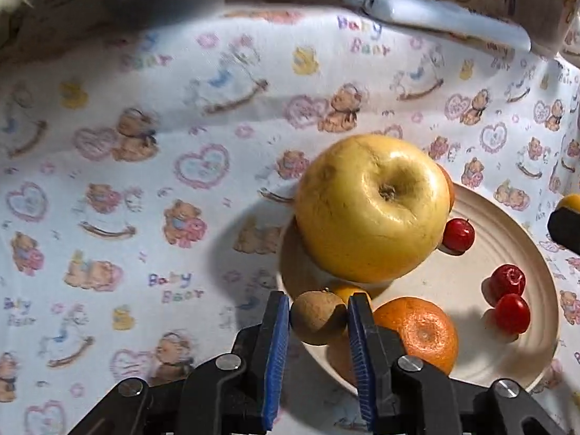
Reading the photo left to right like a line of English text, do you come to the tangerine at <419, 332> before or after the photo's centre?
[A] after [B] before
-> A
Looking from the camera, where would a wedge on the small brown round fruit at <317, 318> stop it from drifting sideways into the tangerine at <419, 332>, right or left?
[A] right [B] left
-> A
